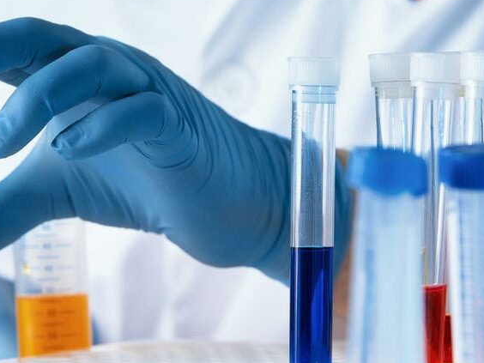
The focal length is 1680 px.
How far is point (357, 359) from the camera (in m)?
0.459
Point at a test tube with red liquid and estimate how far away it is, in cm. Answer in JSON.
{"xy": [428, 148], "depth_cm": 57.0}
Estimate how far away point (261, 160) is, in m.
0.662
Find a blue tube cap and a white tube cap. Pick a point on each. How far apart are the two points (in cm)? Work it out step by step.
Blue tube cap: at (387, 172), depth ≈ 45.2 cm
White tube cap: at (314, 71), depth ≈ 55.6 cm
Offset across the image ≈ 3.2 cm
Depth offset = 55.6 - 45.2 = 10.4 cm
Total distance = sqrt(offset across the image^2 + depth offset^2) = sqrt(3.2^2 + 10.4^2) = 10.9 cm
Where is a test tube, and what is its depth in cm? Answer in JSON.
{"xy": [312, 235], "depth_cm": 56.8}
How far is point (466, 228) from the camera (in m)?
0.470
